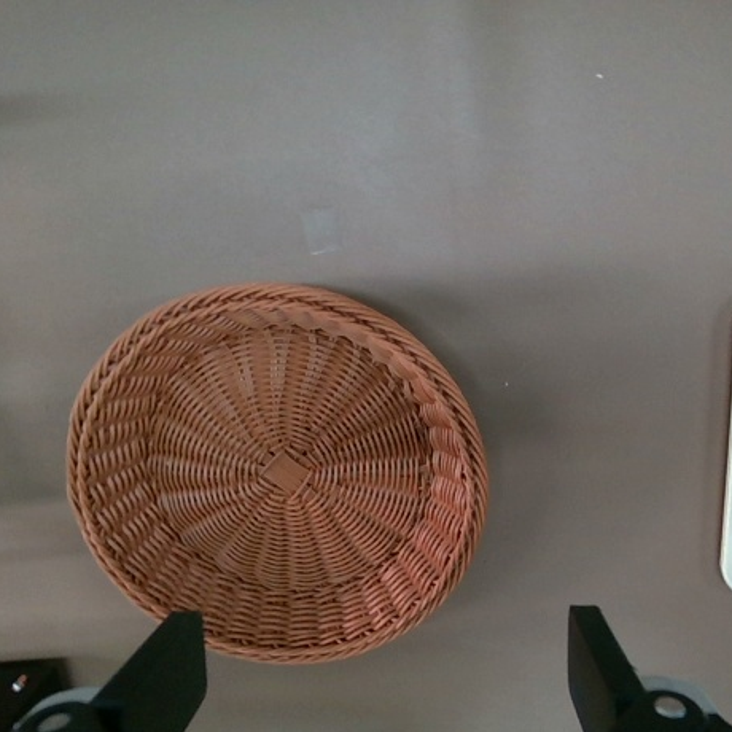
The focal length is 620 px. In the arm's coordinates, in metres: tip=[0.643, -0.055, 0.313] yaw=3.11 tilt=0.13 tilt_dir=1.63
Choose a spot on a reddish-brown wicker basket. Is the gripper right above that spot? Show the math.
Reddish-brown wicker basket: pixel (280, 468)
Spot straight below the gripper: (402, 355)
Offset right in the picture ≈ -0.097 m
Offset up in the picture ≈ -0.099 m
Picture right, in the arm's axes = (cos(yaw), sin(yaw)) = (cos(3.11), sin(3.11)) = (-1.000, 0.032)
Picture up, in the arm's axes = (-sin(yaw), cos(yaw)) = (-0.032, -1.000)
Move = offset right × picture right + offset up × picture up = -0.097 × (-1.000, 0.032) + (-0.099) × (-0.032, -1.000) = (0.100, 0.096) m
Goal = tip + move = (0.643, -0.055) + (0.100, 0.096) = (0.743, 0.041) m
Distance to move = √(0.100² + 0.096²) = 0.139 m
Lined up (within 0.02 m)? 0.139 ≥ 0.02, so no
